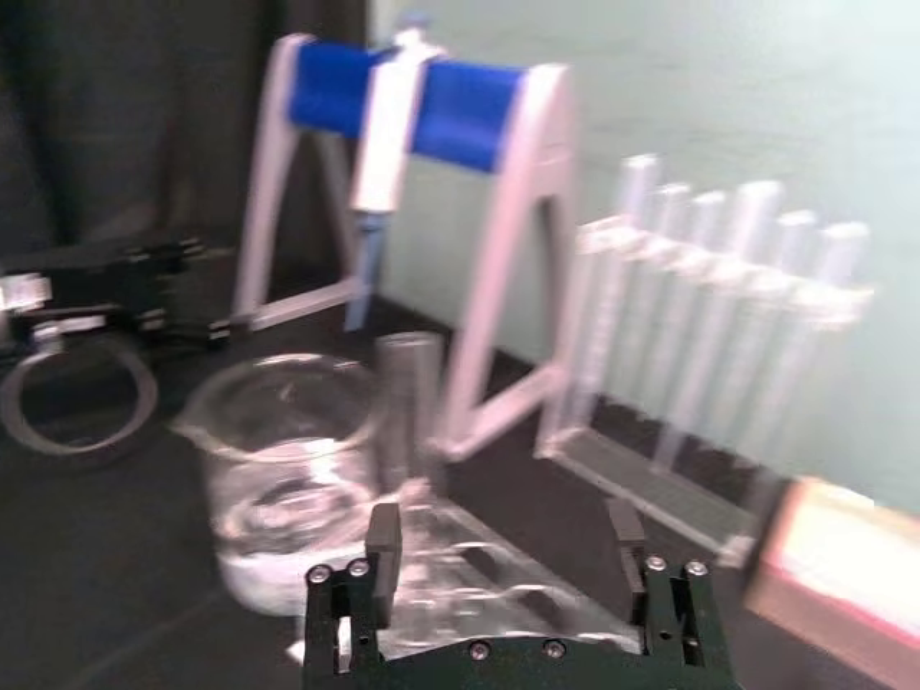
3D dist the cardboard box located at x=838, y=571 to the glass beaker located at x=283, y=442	32.7 cm
